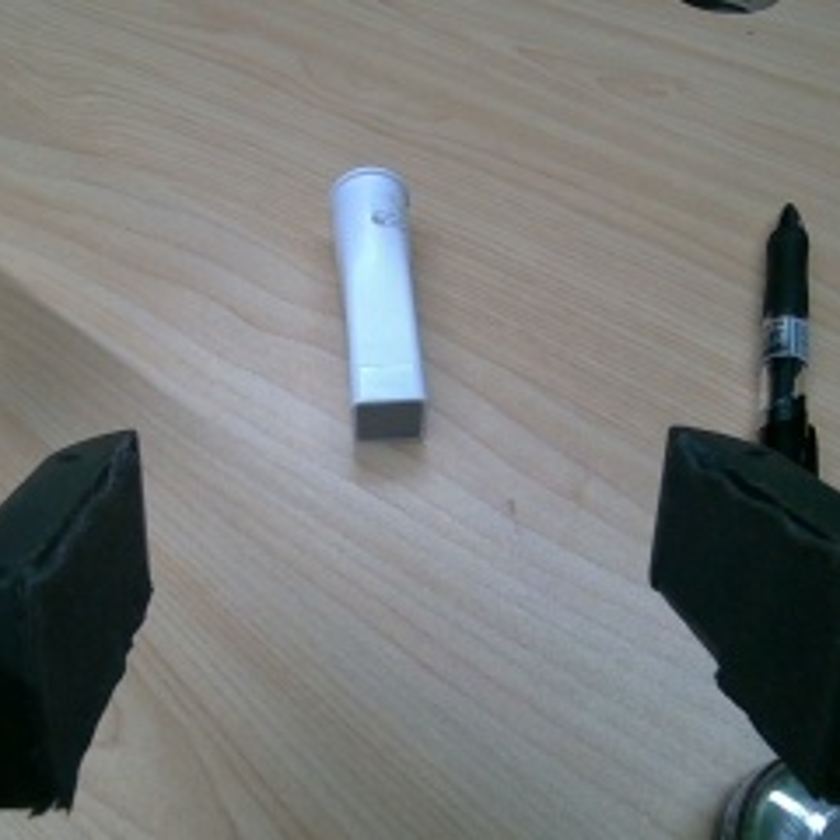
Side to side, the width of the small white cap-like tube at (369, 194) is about 2 centimeters.
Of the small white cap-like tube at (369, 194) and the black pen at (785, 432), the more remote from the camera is the small white cap-like tube.
